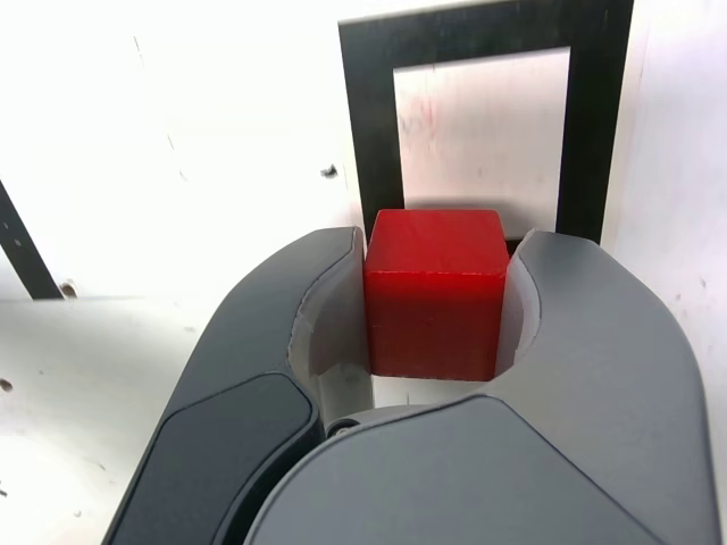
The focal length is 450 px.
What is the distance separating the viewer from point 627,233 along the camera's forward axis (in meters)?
0.178

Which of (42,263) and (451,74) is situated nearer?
(451,74)

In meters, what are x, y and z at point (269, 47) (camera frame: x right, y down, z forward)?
(-0.033, -0.084, 0.163)

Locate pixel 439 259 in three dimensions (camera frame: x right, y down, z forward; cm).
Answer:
(2.1, -0.4, 12.1)

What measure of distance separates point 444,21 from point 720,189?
0.121 meters

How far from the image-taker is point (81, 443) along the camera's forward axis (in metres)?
0.299

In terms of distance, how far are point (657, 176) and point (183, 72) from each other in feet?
0.611

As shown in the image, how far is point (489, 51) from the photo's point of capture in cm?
15.4

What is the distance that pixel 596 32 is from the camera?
0.483ft

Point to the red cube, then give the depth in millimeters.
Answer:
(436, 292), 117 millimeters

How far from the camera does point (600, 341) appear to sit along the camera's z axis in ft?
0.235

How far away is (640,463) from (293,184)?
0.160m

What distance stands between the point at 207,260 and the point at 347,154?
0.087 metres

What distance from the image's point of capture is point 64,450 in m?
0.305

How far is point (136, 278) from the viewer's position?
0.734 ft

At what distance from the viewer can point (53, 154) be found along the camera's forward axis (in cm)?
19.6

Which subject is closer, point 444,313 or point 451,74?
point 444,313
